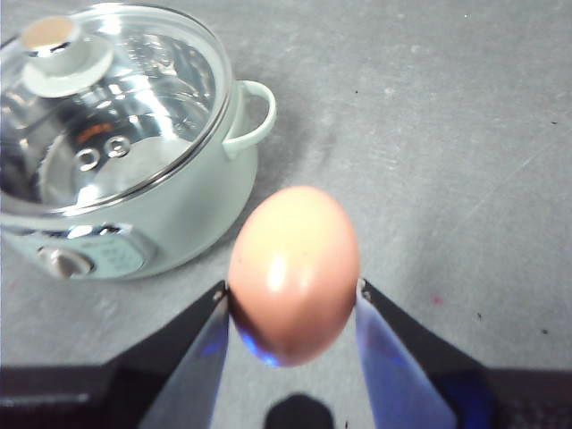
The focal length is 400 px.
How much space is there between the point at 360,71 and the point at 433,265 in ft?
0.908

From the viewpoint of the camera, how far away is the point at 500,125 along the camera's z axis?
459mm

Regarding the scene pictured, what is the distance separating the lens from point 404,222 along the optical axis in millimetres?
408

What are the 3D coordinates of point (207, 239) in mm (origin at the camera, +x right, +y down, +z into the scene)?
(-79, 25, 372)

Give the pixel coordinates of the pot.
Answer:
(135, 179)

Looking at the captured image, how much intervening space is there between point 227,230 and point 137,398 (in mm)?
357

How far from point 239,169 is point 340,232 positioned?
0.252 m

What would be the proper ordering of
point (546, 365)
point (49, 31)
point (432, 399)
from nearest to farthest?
point (432, 399)
point (49, 31)
point (546, 365)

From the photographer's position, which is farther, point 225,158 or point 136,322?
point 136,322

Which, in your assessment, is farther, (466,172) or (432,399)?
(466,172)

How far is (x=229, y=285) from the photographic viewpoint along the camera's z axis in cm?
12.6

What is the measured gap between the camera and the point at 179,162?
0.964 feet

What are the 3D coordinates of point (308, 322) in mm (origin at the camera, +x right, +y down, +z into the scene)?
(4, 30, 112)

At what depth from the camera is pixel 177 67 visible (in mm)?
397

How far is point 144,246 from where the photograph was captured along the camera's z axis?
1.056 feet

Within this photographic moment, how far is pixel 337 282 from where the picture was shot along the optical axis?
0.117 metres

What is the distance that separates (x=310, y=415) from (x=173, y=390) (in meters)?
0.278

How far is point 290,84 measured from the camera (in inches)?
20.58
